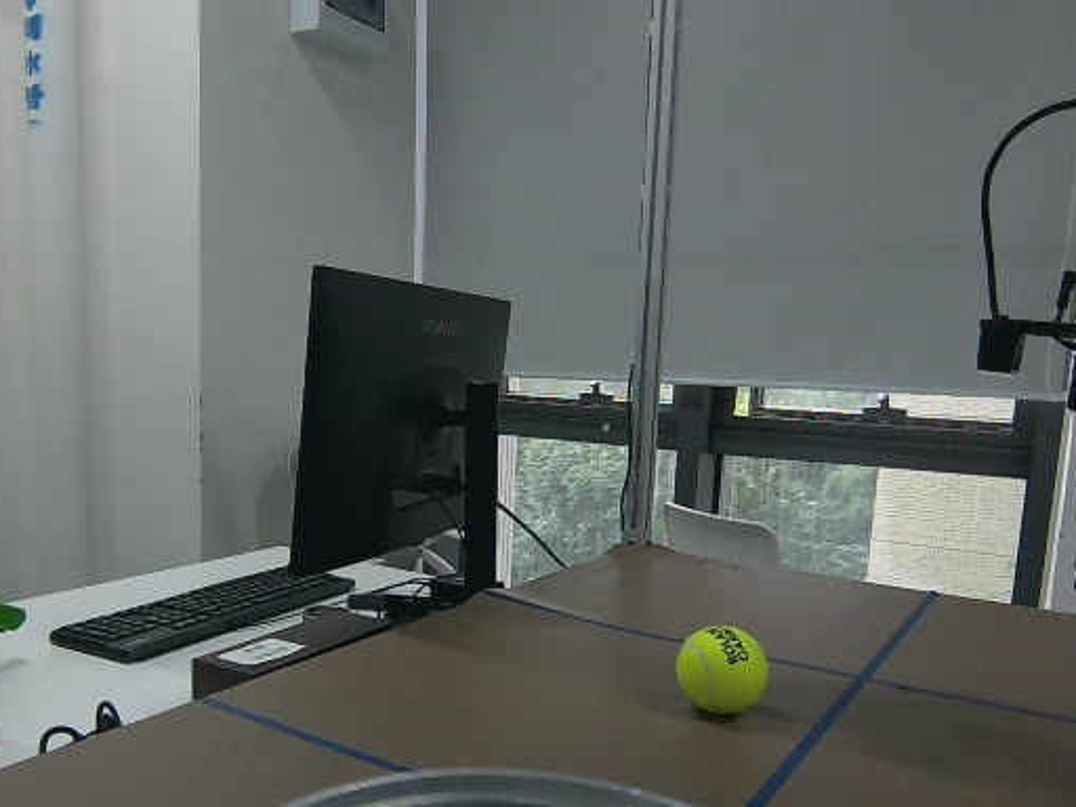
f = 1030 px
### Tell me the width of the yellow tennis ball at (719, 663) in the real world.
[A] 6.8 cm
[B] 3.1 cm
A

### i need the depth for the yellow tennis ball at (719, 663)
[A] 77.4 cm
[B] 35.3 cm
A

